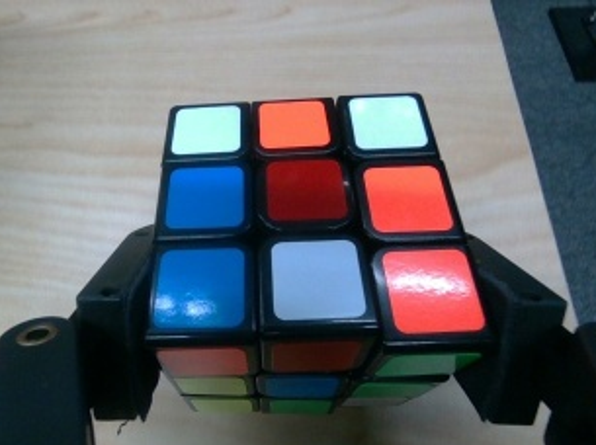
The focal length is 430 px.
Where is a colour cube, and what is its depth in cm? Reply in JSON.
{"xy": [317, 313], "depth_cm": 6.2}
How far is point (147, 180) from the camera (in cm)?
18.2
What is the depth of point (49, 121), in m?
0.21
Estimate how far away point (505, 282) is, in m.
0.07
